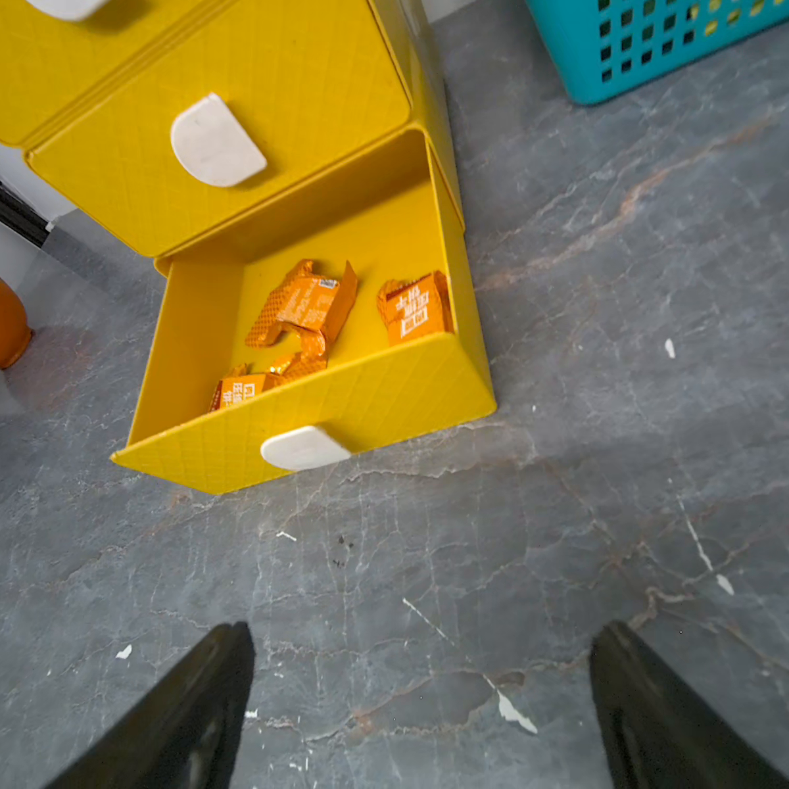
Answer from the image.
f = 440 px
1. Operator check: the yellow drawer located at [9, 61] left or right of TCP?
left
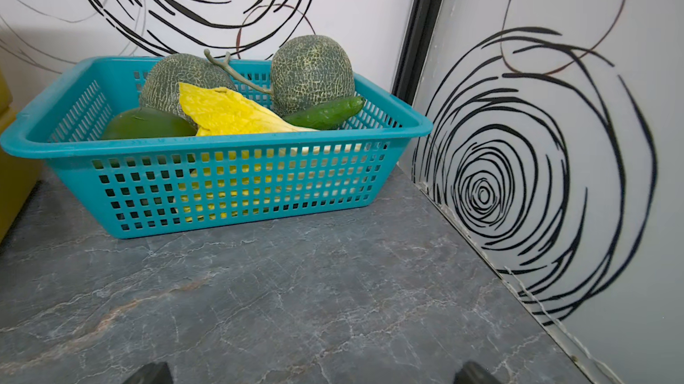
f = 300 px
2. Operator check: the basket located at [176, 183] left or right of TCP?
left
